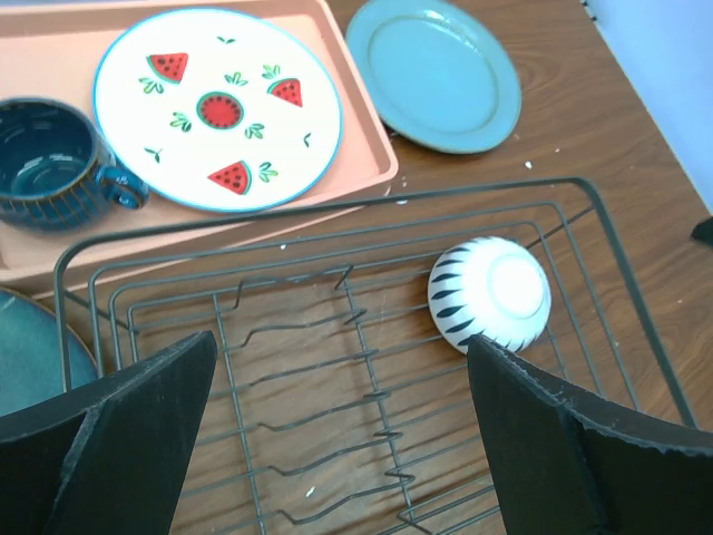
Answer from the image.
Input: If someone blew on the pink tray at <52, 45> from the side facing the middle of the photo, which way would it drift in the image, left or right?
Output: Left
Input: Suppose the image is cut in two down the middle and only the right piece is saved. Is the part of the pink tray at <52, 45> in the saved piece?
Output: No
